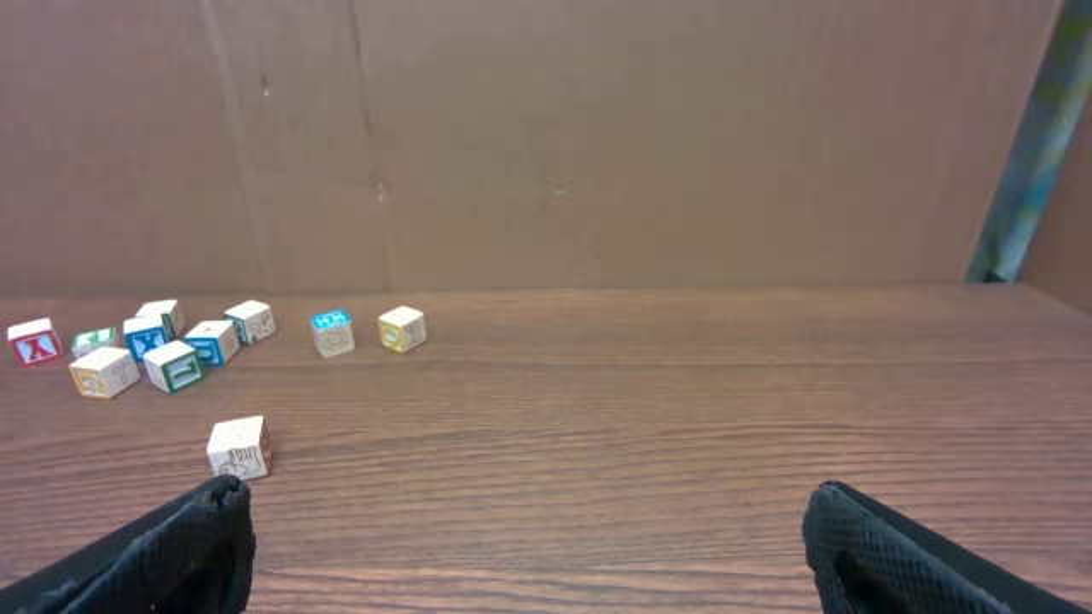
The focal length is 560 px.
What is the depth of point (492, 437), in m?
0.396
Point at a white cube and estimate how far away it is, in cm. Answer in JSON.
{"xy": [214, 340], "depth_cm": 48.4}
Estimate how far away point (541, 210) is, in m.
0.603
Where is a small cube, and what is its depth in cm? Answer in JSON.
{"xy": [173, 364], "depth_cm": 45.1}
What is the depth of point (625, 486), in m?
0.350
